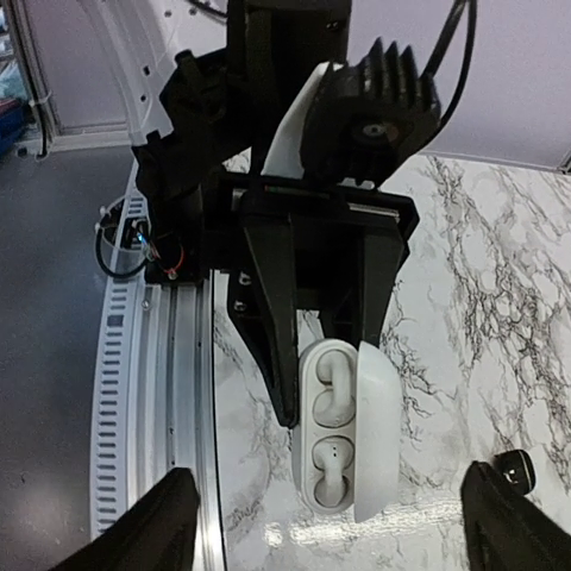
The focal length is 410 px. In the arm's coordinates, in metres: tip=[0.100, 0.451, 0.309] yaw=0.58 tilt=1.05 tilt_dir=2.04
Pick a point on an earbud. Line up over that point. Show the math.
Earbud: pixel (333, 405)
Going straight down, the gripper lands at: (305, 501)
Gap right in the picture ≈ 0.006 m
Gap up in the picture ≈ 0.031 m
Picture right, in the arm's axes = (cos(yaw), sin(yaw)) = (cos(0.58), sin(0.58)) = (0.836, 0.548)
Picture up, in the arm's axes = (-sin(yaw), cos(yaw)) = (-0.548, 0.836)
Move = gap right × picture right + gap up × picture up = 0.006 × (0.836, 0.548) + 0.031 × (-0.548, 0.836) = (-0.012, 0.029) m
Target = tip + move = (0.100, 0.451) + (-0.012, 0.029) = (0.088, 0.480) m
Distance to move = √((-0.012)² + 0.029²) = 0.031 m
Lined up before the move (within 0.02 m)? 0.031 ≥ 0.02, so no
